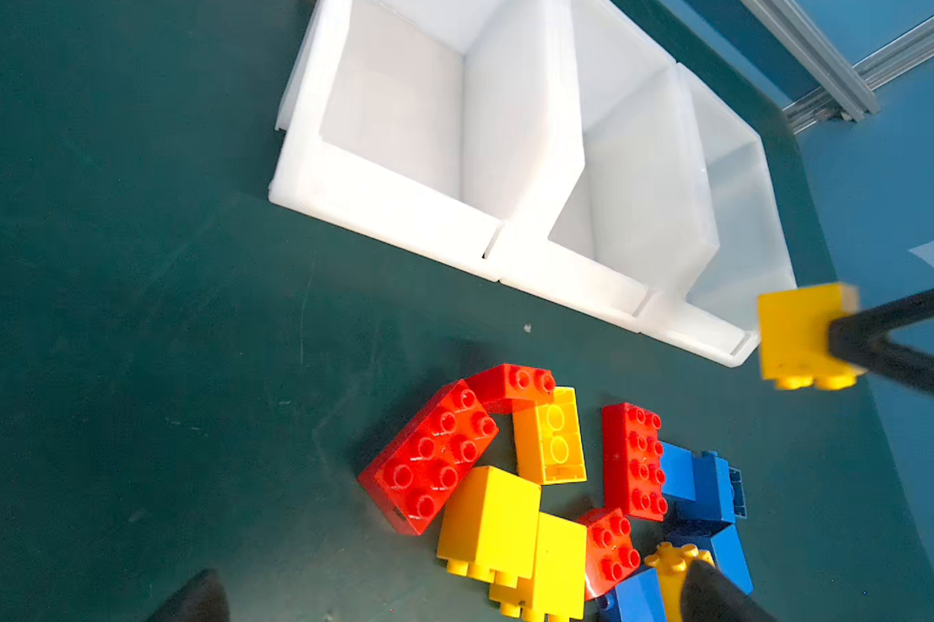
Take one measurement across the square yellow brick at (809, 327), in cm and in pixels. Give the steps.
Real size ≈ 4.1 cm
Edge pixels: (806, 288), (814, 387)
Size in pixels = sqrt((814 - 806)^2 + (387 - 288)^2) = 99 px
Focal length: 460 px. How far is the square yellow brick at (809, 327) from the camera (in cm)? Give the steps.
Depth = focal length * real size / size in pixels = 460 * 4.1 / 99 = 19.1 cm
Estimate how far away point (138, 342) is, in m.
0.165
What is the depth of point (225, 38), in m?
0.216
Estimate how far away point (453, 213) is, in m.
0.213
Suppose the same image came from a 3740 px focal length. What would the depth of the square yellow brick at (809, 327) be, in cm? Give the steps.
Depth = focal length * real size / size in pixels = 3740 * 4.1 / 99 = 154.9 cm
